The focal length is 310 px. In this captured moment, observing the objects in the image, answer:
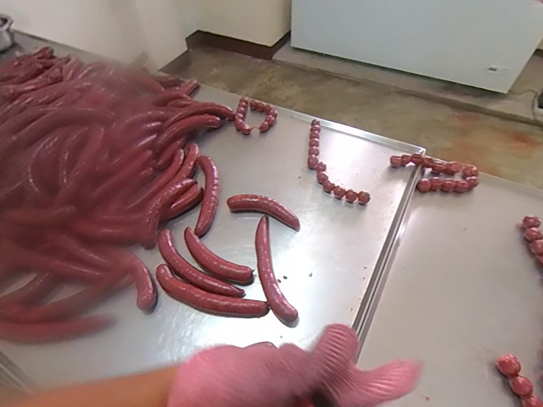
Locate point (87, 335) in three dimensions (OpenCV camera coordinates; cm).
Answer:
(-42.9, 30.8, 69.7)

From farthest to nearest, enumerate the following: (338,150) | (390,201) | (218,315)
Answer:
(338,150)
(390,201)
(218,315)

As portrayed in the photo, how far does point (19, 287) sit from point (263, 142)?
807 mm

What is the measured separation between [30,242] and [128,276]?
0.896 feet

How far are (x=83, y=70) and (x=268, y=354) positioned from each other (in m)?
1.489

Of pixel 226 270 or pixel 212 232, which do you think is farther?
pixel 212 232

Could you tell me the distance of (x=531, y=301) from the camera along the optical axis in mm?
711

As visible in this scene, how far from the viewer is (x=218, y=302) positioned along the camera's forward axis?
2.279ft

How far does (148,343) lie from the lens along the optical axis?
689mm

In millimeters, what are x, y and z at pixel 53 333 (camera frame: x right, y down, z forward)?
(-499, 298, 685)

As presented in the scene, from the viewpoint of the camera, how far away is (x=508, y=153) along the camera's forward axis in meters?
2.282

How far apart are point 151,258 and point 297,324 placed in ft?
1.353

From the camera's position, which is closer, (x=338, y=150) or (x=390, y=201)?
(x=390, y=201)

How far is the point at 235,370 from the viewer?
0.335 meters

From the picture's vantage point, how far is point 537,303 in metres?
0.709

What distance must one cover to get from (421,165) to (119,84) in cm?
117.4

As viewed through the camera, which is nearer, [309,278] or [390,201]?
[309,278]

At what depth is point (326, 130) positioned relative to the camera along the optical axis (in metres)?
1.085

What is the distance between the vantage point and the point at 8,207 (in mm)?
792

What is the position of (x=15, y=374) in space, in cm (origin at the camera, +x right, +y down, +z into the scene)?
(-55.7, 37.3, 64.8)

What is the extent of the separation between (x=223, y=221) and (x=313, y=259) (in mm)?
286

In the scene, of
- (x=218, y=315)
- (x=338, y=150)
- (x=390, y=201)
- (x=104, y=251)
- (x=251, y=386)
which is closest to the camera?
(x=251, y=386)

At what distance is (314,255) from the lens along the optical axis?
0.801 meters
